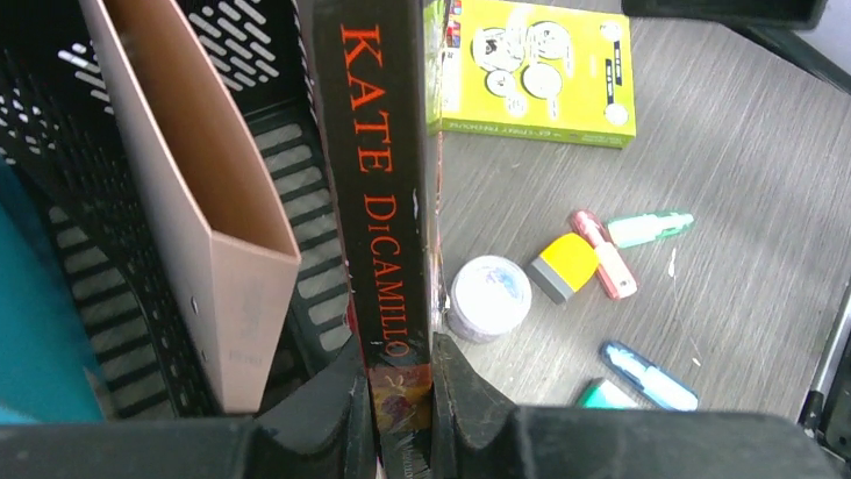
To slide the yellow eraser at (x=563, y=269) toward the dark book at (x=374, y=38), which way should I push it, left or right, from the camera's view?
A. left B. right
Answer:
A. left
If a zoomed-in crop is centered on the yellow eraser at (x=563, y=269) and I want it on the dark book at (x=374, y=38) instead, which way do I slide the crop, left or right?
A. right B. left
Answer:
B. left
Would `dist(the dark book at (x=374, y=38)) < dist(the yellow eraser at (x=563, y=269))` evaluate to true, with dist measured from the camera?
A. no B. yes
Answer:
B. yes
Is it false that the yellow eraser at (x=563, y=269) is closer to the camera than the dark book at (x=374, y=38)?
A. no B. yes
Answer:
B. yes
